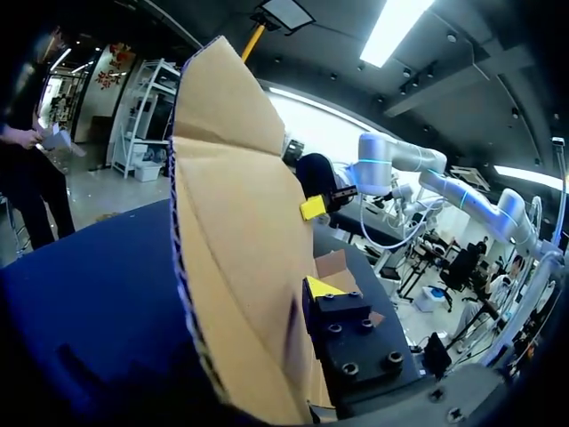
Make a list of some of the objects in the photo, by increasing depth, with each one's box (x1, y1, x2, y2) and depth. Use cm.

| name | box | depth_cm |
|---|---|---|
| black office chair | [296, 153, 349, 213] | 33.4 |
| white plastic bin | [379, 267, 401, 298] | 161.5 |
| white box | [413, 286, 445, 312] | 170.6 |
| white box | [131, 144, 148, 165] | 208.2 |
| white plastic bin | [134, 161, 162, 181] | 216.5 |

